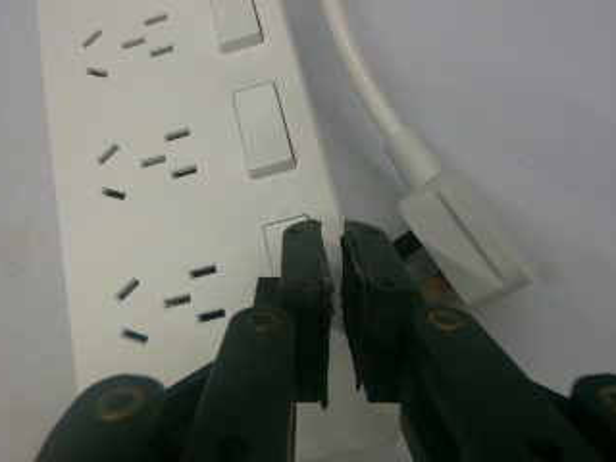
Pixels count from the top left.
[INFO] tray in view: 0
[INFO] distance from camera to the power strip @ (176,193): 4.9 inches
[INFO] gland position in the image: gland not visible
